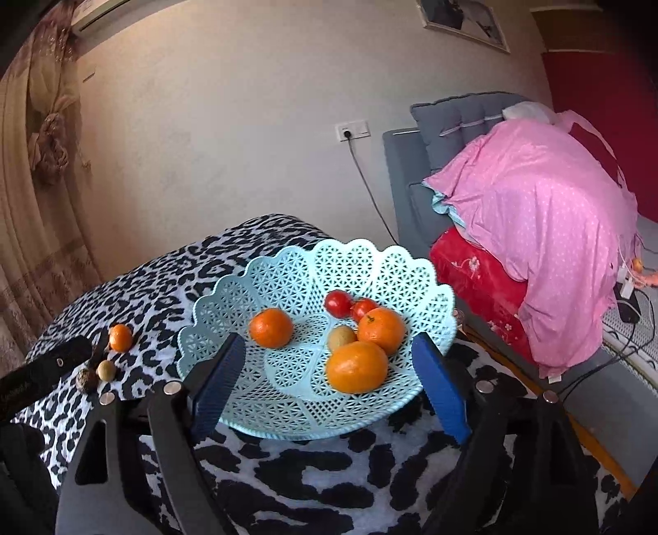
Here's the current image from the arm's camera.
* **the spot at column 435, row 424–the spot at column 356, row 52 distance (inches):** 60
* **est. distance the spot at column 175, row 191 to the spot at column 137, row 212 (inches):** 9
* **the spot at column 439, row 222 depth estimate (inches):** 44
* **camera depth of the spot at column 332, row 359 (inches):** 6
